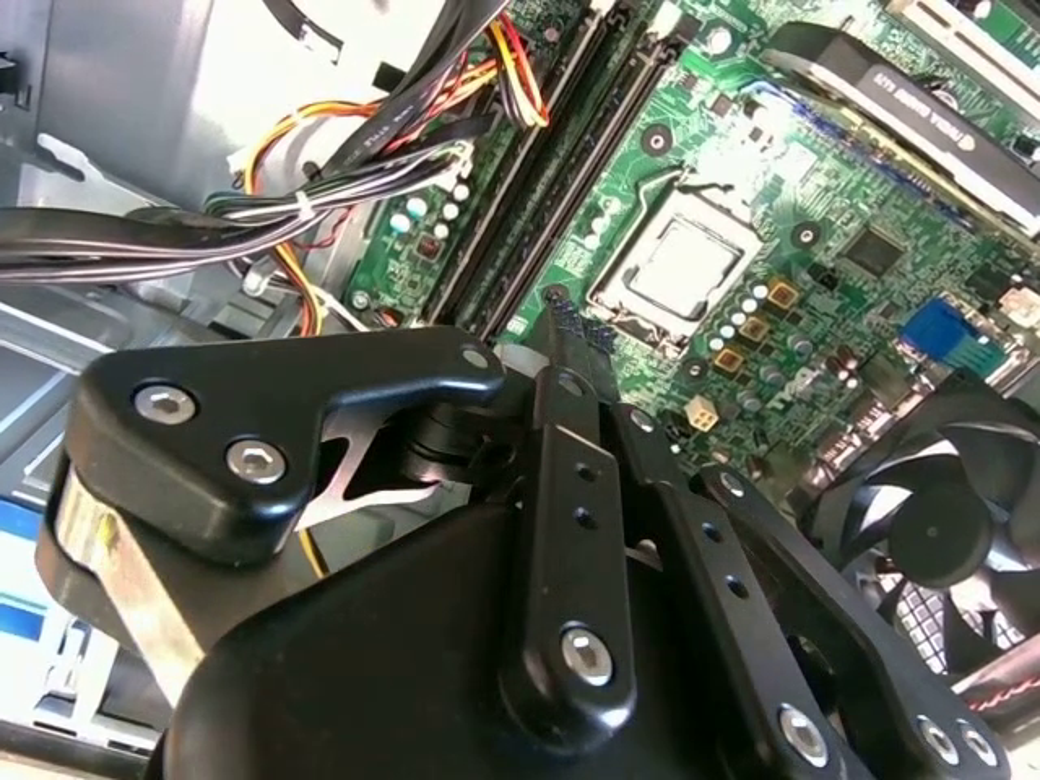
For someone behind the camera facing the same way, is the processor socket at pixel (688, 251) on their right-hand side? yes
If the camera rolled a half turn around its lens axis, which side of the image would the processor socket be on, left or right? left
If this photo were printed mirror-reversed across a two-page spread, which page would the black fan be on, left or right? left
